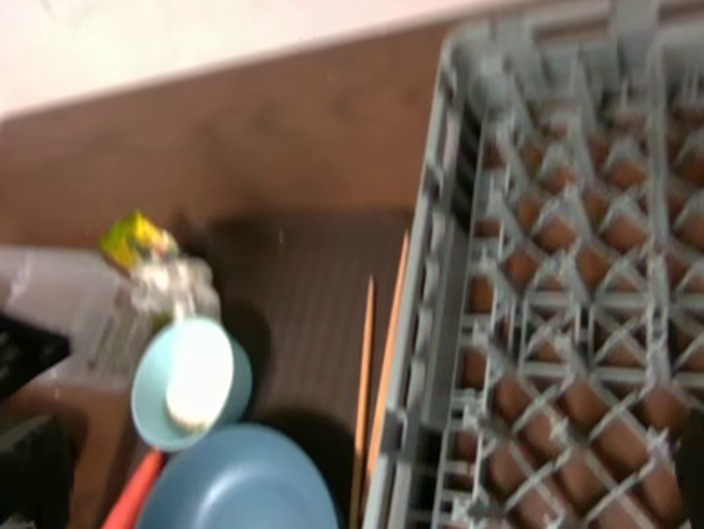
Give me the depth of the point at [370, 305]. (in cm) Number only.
53.4
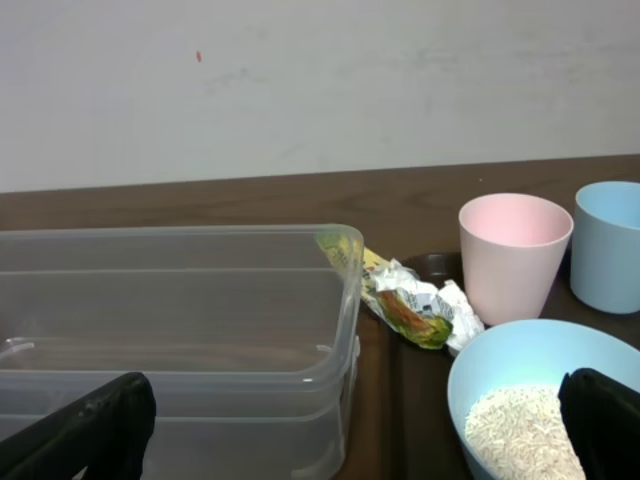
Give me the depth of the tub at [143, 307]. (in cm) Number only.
35.0
